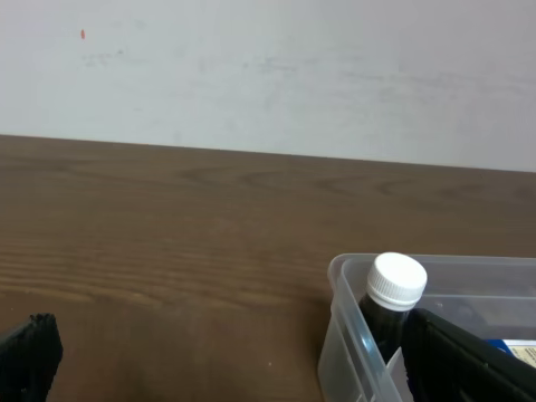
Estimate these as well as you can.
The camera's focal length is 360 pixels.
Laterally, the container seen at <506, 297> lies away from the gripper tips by 21.3 centimeters to the right.
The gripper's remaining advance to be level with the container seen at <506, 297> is 14.1 centimeters.
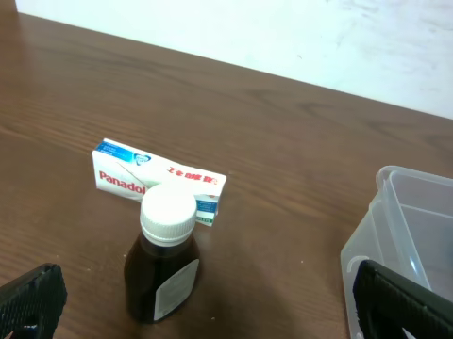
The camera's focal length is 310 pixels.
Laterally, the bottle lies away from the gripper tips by 2.1 centimeters to the left.
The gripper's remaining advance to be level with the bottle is 6.1 centimeters.
